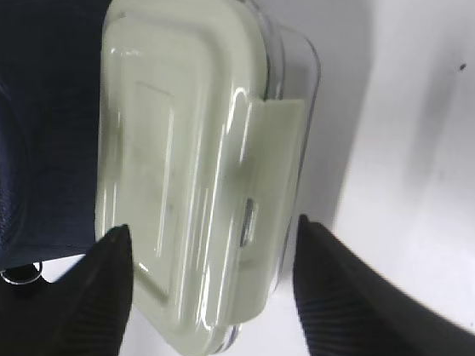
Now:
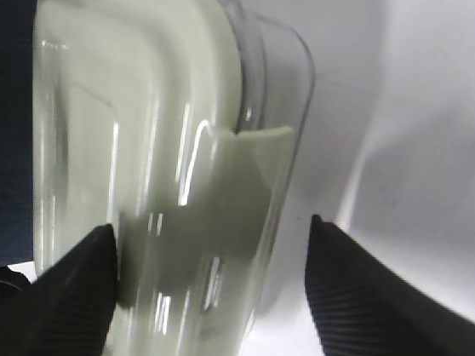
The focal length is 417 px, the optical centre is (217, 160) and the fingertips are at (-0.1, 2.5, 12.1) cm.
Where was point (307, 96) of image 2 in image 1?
[315, 85]
